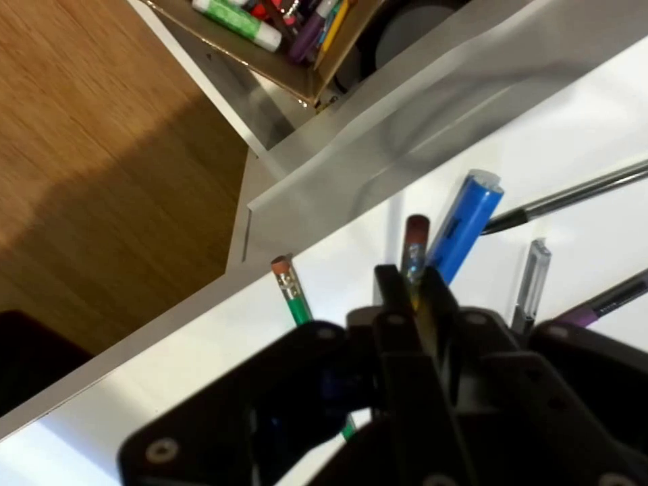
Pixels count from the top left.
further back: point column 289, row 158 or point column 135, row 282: point column 135, row 282
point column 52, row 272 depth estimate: 112.8 cm
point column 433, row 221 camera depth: 27.0 cm
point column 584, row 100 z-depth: 24.4 cm
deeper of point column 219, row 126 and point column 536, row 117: point column 219, row 126
